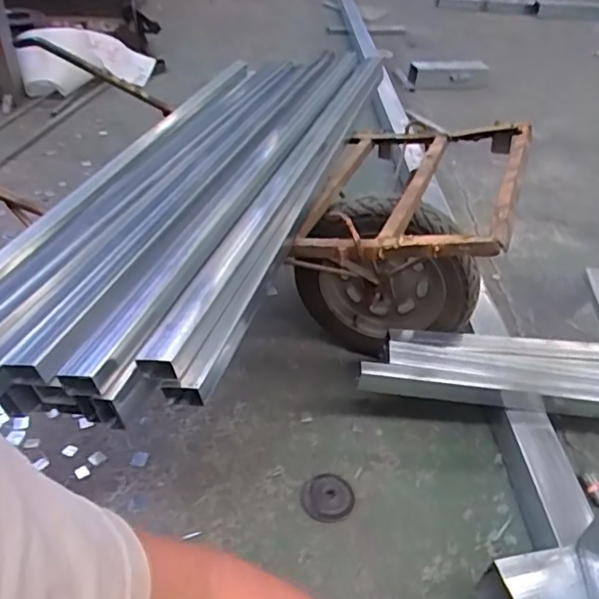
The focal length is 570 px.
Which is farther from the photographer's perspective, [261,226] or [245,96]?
[245,96]

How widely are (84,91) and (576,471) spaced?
1771 millimetres

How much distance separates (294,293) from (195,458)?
47.6cm

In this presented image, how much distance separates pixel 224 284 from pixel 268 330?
1.638ft

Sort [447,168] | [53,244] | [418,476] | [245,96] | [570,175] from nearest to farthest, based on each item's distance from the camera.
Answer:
1. [53,244]
2. [418,476]
3. [245,96]
4. [570,175]
5. [447,168]

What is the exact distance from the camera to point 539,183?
168.7 centimetres

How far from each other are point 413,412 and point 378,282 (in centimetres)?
27.2

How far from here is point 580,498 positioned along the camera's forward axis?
3.265ft

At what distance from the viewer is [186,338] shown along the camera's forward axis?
0.670 metres

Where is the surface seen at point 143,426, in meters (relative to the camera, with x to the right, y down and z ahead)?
(-0.299, 0.243, 1.081)

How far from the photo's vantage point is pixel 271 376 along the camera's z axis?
117.2cm

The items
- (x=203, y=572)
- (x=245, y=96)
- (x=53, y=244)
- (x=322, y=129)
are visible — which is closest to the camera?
(x=203, y=572)

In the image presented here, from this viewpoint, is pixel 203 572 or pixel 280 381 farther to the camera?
pixel 280 381

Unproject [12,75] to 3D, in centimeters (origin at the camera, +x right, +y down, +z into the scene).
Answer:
(-108.7, -84.7, 214.2)

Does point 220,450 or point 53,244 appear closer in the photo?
point 53,244

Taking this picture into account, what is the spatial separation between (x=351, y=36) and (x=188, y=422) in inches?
82.49

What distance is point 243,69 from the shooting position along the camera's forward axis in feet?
4.805

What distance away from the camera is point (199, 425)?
42.30 inches

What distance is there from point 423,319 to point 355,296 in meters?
0.152

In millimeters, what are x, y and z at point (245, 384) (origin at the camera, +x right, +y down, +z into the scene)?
(-110, 173, 1156)

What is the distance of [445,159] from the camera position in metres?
1.914

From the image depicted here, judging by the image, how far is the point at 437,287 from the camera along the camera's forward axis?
109.7 cm

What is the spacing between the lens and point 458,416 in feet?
3.700
